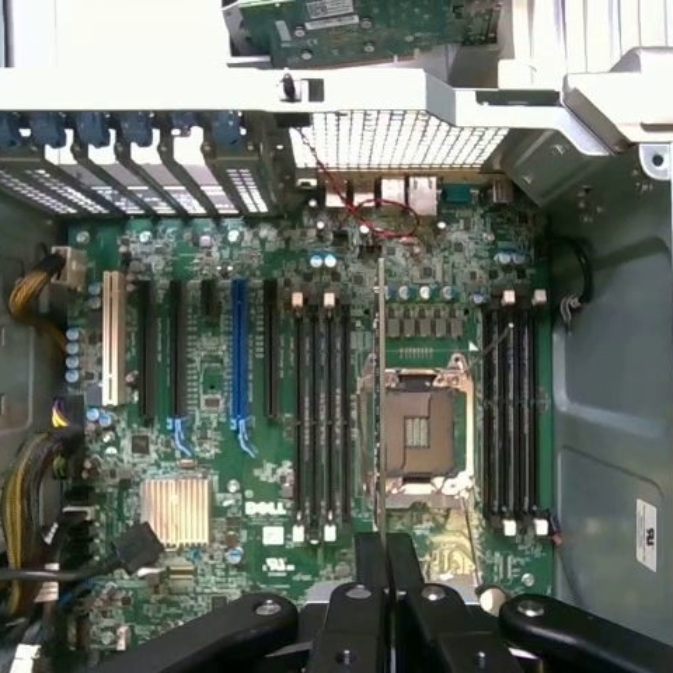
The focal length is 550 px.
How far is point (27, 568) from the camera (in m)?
0.284
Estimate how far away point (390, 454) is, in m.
0.364
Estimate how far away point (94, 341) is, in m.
0.363
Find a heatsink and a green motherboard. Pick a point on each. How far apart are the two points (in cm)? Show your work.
Heatsink: at (174, 504), depth ≈ 35.7 cm
Green motherboard: at (304, 34), depth ≈ 33.6 cm
Difference across the image ≈ 30.6 cm
Depth difference = 35.7 − 33.6 = 2.1 cm
Straight-line distance = √(difference across the image² + depth difference²) = √(30.6² + 2.1²) = 30.7 cm
